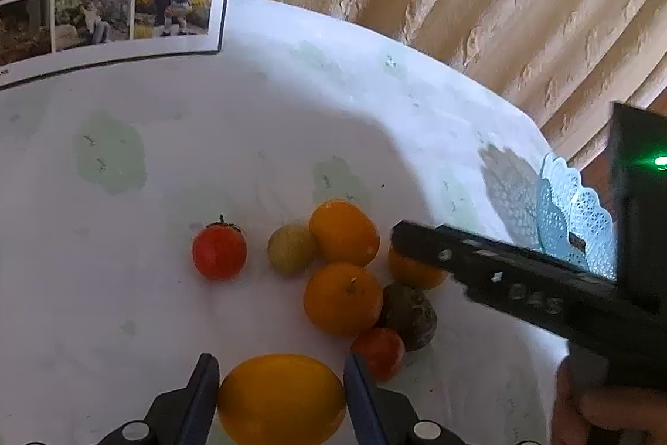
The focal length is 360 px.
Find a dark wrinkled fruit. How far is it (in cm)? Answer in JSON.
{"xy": [409, 315], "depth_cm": 18.2}
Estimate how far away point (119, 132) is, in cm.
20.5
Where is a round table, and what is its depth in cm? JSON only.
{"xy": [51, 247], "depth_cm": 15.8}
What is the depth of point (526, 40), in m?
0.573
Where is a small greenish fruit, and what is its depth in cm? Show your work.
Position in the image: (291, 250)
Endpoints: (267, 261), (314, 238)
Span in the image = √((314 − 267)² + (261 − 238)²) = 52 px
Real span ≈ 2.6 cm
Depth = focal length × real span ÷ span in the image = 360 × 2.6 ÷ 52 = 18.0 cm
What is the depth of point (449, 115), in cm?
36.6
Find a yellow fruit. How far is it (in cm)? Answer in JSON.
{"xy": [281, 403], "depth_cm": 10.3}
